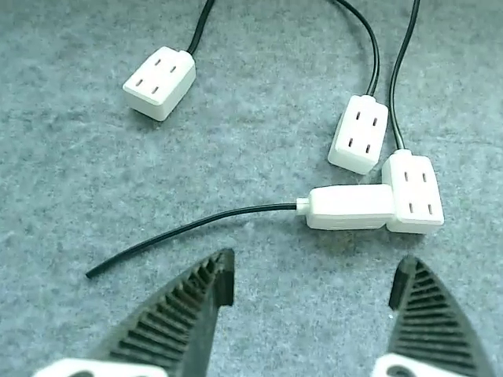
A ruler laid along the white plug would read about 5.6cm.
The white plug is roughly 2.8cm across.
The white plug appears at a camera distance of 20.7cm.
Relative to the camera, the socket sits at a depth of 21.8cm.
